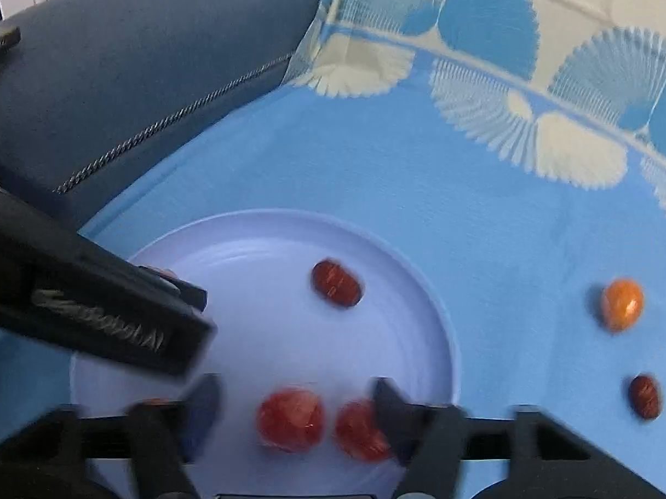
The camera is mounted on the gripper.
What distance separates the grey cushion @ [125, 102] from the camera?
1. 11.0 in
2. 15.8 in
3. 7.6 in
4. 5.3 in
1.
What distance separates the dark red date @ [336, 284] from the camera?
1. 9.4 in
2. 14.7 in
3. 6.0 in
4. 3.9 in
1.
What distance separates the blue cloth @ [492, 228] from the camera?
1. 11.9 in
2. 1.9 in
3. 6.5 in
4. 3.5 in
1.
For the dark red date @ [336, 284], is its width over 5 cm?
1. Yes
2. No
2.
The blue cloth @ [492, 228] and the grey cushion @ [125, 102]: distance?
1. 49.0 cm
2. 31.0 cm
2.
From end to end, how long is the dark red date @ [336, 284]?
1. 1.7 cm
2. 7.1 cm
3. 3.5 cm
3.
